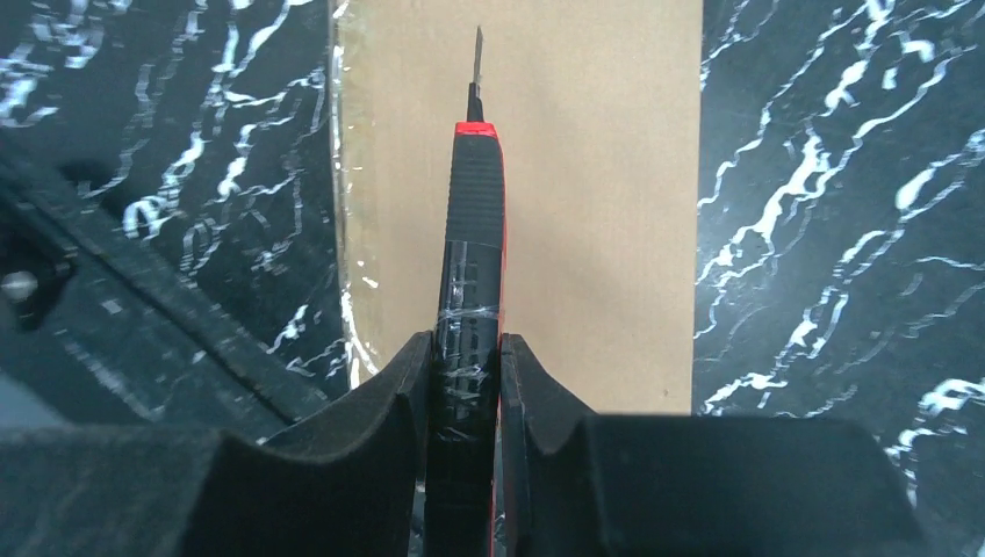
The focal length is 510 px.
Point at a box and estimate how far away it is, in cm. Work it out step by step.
Pixel: (594, 174)
Endpoints: (337, 206), (696, 206)
Apparent size = 696 − 337 = 359 px
True size ≈ 18.3 cm
Depth = focal length × true size ÷ apparent size = 510 × 18.3 ÷ 359 = 26.0 cm
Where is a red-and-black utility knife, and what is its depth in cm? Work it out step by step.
Pixel: (472, 257)
Endpoints: (441, 293), (501, 295)
Apparent size = √((501 − 441)² + (295 − 293)²) = 60 px
True size ≈ 1.6 cm
Depth = focal length × true size ÷ apparent size = 510 × 1.6 ÷ 60 = 13.6 cm
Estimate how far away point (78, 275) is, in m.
0.372
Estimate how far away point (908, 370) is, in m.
0.300
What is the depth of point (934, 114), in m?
0.281
